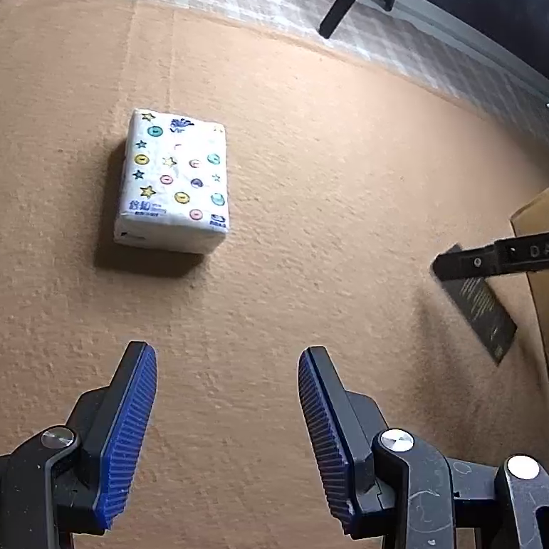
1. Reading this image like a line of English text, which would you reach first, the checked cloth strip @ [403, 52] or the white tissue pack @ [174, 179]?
the white tissue pack
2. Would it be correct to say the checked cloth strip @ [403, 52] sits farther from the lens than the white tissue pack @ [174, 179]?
yes
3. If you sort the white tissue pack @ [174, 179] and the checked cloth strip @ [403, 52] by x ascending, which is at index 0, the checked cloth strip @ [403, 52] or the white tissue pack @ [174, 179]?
the white tissue pack
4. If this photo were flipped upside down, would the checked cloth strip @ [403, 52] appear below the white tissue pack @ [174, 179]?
yes
